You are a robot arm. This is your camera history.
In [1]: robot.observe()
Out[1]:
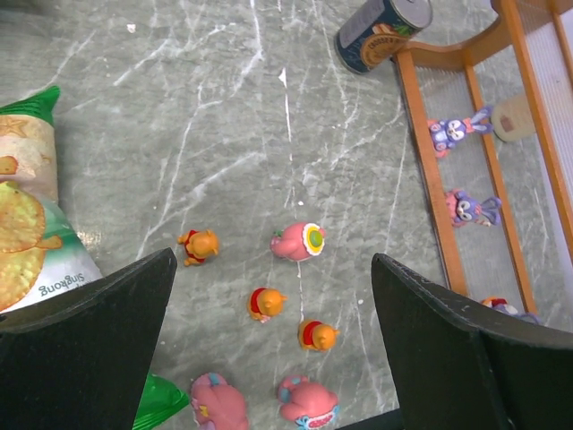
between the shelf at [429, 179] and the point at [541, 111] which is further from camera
the shelf at [429, 179]

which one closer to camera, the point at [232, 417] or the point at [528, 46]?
the point at [232, 417]

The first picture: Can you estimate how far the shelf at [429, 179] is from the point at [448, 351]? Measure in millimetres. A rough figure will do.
469 millimetres

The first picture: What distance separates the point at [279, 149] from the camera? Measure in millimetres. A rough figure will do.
416 millimetres

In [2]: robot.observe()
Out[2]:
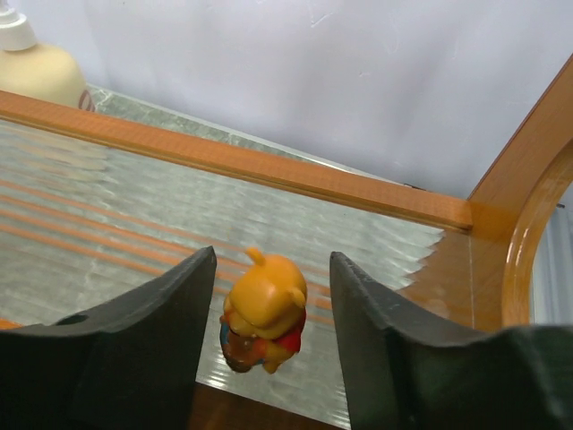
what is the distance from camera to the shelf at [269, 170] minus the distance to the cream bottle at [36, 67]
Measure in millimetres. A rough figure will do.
-118 millimetres

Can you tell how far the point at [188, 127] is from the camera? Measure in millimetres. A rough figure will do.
455 millimetres

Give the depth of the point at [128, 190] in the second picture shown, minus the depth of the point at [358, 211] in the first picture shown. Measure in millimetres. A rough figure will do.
-74 millimetres

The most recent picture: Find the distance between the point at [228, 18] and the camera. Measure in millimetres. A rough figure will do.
395 millimetres

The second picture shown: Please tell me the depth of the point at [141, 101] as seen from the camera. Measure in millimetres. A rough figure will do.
490 millimetres

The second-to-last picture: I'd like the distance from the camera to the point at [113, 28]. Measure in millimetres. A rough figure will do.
348 millimetres

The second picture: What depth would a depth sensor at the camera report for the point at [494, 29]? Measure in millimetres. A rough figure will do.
313 millimetres

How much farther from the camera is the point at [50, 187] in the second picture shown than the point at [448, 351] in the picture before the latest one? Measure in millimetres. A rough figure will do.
296 millimetres

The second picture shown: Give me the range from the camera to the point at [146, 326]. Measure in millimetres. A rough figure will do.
80 millimetres

